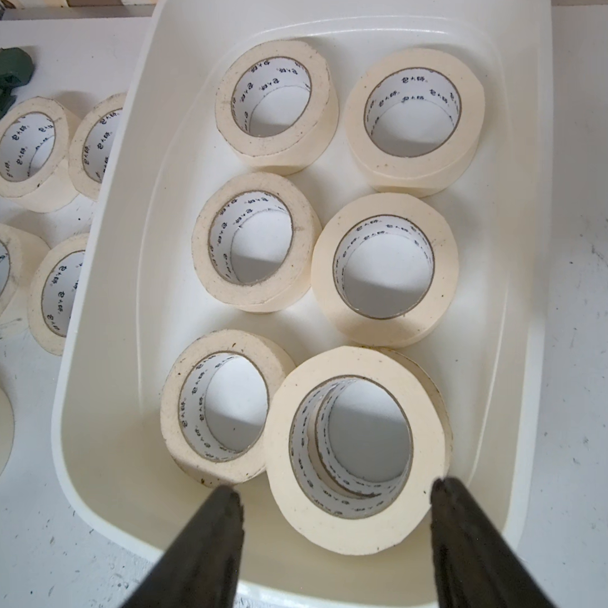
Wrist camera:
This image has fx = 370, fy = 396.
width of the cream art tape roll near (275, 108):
112 mm
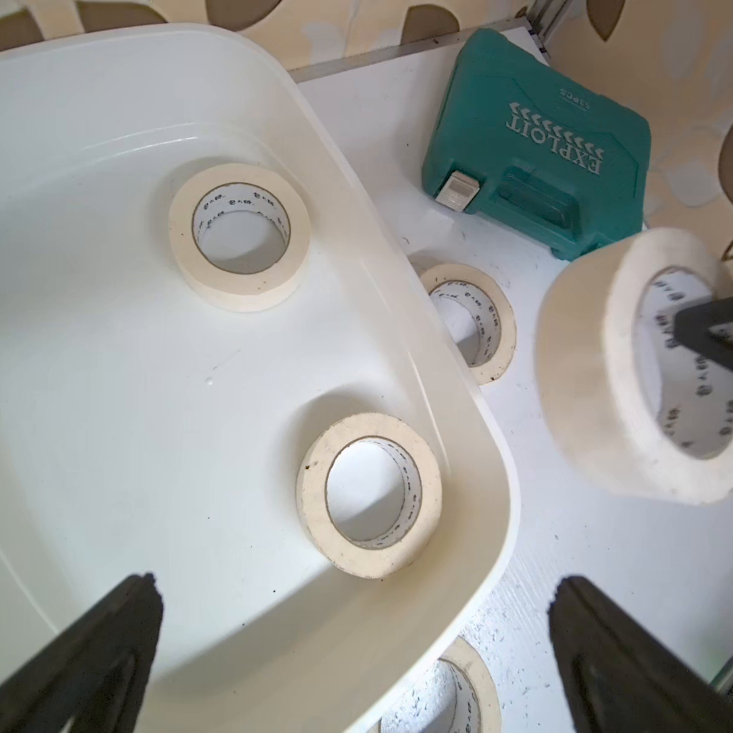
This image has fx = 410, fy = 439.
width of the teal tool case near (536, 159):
236 mm
